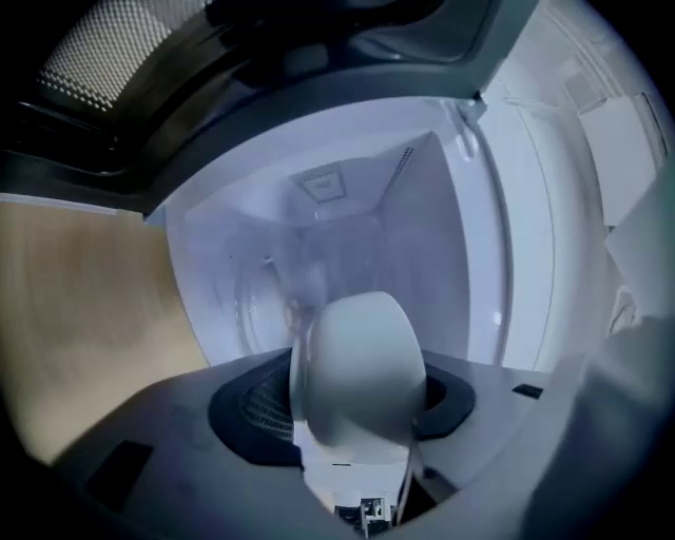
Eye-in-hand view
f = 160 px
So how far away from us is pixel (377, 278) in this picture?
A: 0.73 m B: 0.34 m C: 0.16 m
B
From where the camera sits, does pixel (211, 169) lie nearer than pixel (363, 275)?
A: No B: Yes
B
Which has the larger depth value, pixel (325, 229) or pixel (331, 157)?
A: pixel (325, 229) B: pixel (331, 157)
A
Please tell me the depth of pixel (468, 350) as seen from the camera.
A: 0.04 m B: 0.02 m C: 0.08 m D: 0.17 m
C
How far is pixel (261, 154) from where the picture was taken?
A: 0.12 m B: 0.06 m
B
